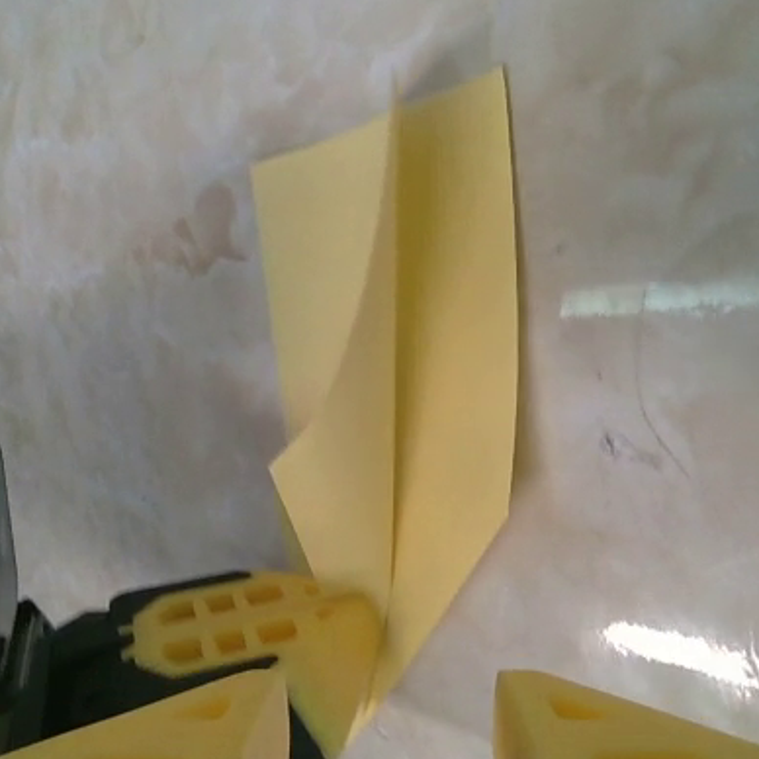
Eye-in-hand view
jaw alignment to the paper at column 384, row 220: left by 0.1 centimetres; up by 3.2 centimetres
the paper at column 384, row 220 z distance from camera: 19.3 centimetres
